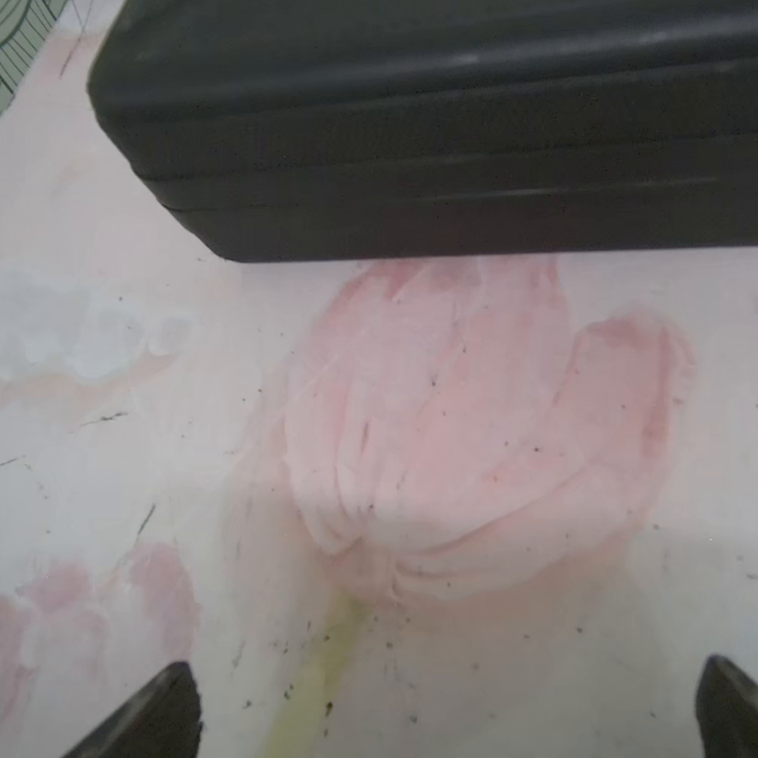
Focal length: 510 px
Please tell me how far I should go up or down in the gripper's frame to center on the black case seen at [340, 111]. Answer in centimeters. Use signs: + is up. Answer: 9.2
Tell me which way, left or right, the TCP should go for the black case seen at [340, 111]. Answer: left
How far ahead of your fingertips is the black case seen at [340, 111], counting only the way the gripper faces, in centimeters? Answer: 6.2
